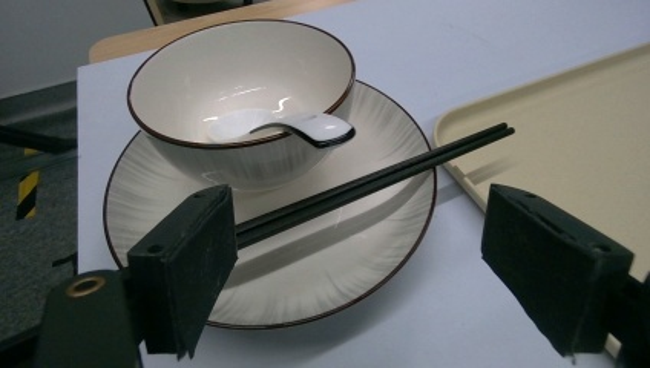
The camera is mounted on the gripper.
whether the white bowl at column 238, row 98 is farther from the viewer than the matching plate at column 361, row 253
yes
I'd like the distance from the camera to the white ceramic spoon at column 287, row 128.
Roughly 132 mm.
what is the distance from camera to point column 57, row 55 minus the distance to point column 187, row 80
About 872 mm.
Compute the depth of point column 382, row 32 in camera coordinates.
I'd say 333 mm.
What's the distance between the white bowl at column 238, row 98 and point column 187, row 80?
They're about 34 mm apart.
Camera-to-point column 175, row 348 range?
Maybe 66 mm.
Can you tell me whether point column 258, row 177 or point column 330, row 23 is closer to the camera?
Point column 258, row 177 is nearer.
